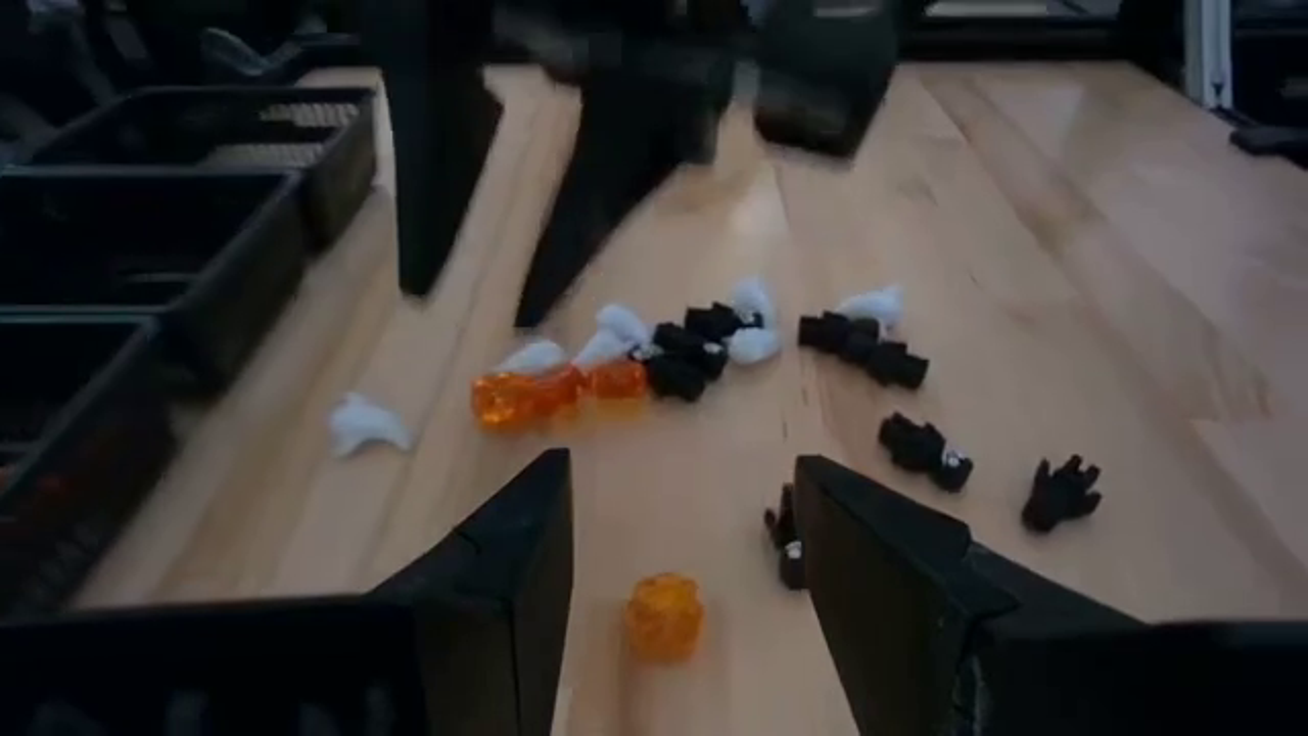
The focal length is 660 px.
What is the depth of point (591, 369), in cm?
26.8
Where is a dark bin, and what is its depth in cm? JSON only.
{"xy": [207, 129], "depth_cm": 40.3}
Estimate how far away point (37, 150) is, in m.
0.33
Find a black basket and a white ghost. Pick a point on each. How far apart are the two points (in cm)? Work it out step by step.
Black basket: at (84, 409), depth ≈ 19.7 cm
White ghost: at (364, 422), depth ≈ 24.9 cm
Difference in the image plane ≈ 6.3 cm
Depth difference = 24.9 - 19.7 = 5.2 cm
Straight-line distance = √(difference in the image plane² + depth difference²) = √(6.3² + 5.2²) = 8.2 cm
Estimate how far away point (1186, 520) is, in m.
0.22
